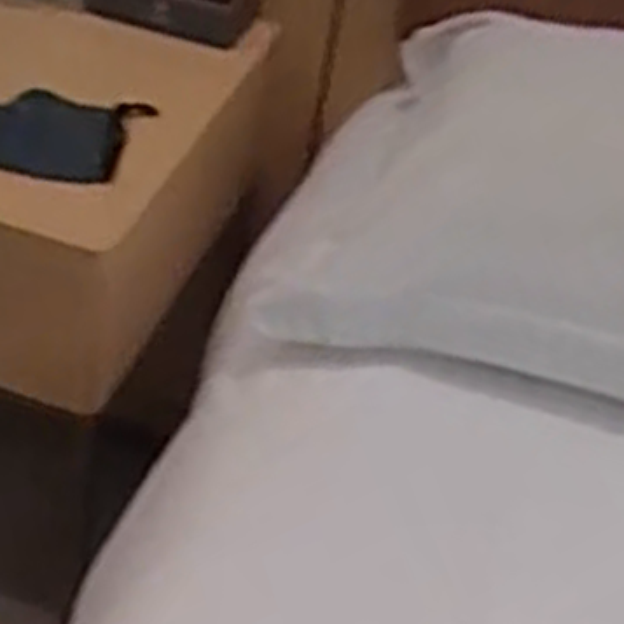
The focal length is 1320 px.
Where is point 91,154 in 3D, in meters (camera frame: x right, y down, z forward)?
(-0.186, -0.133, 1.109)

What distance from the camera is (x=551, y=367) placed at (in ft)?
3.174

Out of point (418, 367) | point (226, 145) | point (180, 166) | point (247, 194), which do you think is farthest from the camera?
point (247, 194)

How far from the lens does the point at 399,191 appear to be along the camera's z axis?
1046 millimetres

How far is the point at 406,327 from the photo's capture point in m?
0.972

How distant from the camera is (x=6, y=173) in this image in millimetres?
1057

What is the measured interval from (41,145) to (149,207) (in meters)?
0.107

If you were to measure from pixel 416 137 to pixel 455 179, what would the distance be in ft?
0.209

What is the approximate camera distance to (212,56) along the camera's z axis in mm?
1289

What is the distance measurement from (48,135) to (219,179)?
224 mm

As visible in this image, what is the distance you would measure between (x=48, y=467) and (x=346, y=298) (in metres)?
0.720

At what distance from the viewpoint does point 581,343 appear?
970mm

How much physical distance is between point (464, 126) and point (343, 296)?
185 millimetres

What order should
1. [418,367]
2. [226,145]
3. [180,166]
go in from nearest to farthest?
1. [418,367]
2. [180,166]
3. [226,145]

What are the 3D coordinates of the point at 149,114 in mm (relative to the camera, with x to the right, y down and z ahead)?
(-147, -178, 1188)

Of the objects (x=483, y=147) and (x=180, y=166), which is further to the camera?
(x=180, y=166)

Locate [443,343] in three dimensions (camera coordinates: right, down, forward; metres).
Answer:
(0.093, 0.023, 0.970)

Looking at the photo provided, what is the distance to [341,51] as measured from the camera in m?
1.419

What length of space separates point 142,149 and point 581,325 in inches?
15.93

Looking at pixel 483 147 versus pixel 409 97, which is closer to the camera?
pixel 483 147

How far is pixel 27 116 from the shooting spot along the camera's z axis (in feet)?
3.709

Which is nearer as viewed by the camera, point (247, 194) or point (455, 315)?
point (455, 315)

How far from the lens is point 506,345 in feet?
3.182
